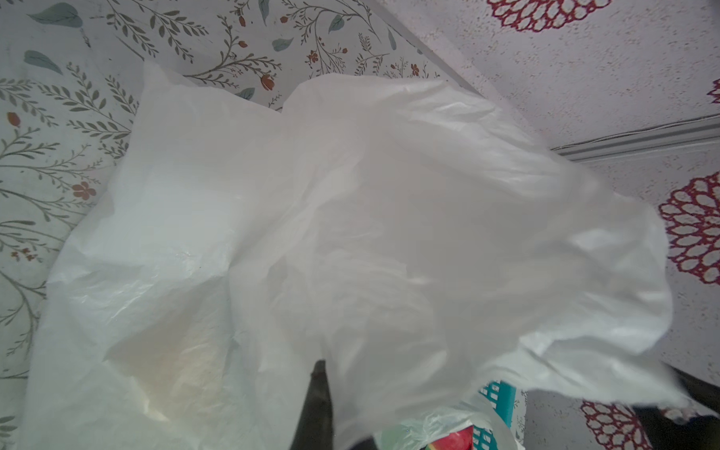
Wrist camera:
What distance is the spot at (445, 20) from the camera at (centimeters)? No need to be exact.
About 44 centimeters.
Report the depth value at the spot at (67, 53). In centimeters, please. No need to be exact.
About 20 centimeters.
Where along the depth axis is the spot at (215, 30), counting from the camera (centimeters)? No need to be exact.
About 26 centimeters.
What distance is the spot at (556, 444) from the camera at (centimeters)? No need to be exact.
About 64 centimeters.
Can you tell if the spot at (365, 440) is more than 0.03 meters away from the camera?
Yes.
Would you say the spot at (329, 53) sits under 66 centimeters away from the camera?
Yes.
